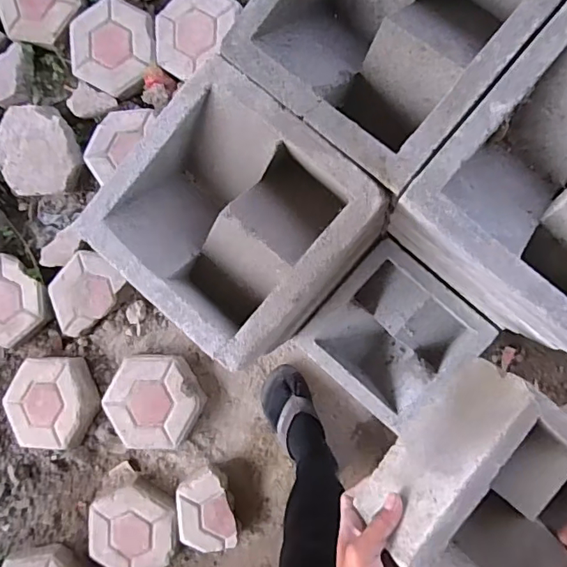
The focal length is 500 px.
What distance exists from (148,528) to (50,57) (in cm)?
112.1

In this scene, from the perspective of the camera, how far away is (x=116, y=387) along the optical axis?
1.090 m

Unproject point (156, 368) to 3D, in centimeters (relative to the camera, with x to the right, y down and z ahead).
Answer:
(-27.7, 18.5, 108.2)

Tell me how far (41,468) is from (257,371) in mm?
564

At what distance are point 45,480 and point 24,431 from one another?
13.6 centimetres

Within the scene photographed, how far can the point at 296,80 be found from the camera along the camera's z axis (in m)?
0.409

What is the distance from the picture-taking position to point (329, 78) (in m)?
0.415

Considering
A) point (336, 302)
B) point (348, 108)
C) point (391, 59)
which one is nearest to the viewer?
point (391, 59)

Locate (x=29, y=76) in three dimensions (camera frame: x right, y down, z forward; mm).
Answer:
(-609, -497, 1189)

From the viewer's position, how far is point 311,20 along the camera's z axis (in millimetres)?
450

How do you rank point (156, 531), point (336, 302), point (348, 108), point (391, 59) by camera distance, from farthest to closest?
point (156, 531) → point (336, 302) → point (348, 108) → point (391, 59)

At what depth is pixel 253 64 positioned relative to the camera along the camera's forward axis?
415 mm

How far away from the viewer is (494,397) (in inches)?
17.99

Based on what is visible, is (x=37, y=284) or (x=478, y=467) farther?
(x=37, y=284)

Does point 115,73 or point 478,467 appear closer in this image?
point 478,467

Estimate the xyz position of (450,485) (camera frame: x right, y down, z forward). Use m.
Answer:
(0.148, 0.179, 0.439)

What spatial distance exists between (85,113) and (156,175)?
846 mm

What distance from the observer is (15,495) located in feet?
3.820

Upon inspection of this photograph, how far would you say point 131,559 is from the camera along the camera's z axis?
1.105 meters

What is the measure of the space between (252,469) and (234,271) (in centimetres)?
81.1

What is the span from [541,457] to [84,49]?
3.957ft

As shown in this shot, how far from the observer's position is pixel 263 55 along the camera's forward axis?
0.412 m

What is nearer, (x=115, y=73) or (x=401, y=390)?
(x=401, y=390)
